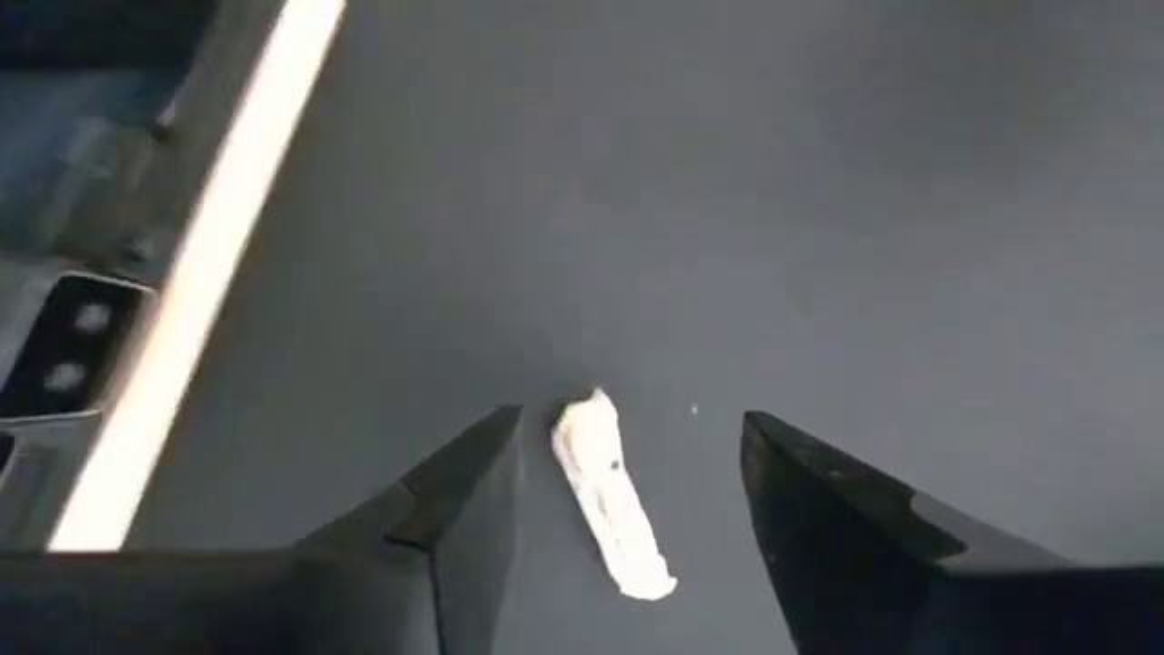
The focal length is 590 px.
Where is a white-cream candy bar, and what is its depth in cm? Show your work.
Pixel: (610, 495)
Endpoints: (574, 402), (645, 599)
Span in the image = √((645 − 574)² + (599 − 402)²) = 209 px
Real span ≈ 7.6 cm
Depth = focal length × real span / span in the image = 590 × 7.6 / 209 = 21.5 cm
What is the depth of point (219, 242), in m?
0.197
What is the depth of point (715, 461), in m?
0.226
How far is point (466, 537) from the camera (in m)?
0.070
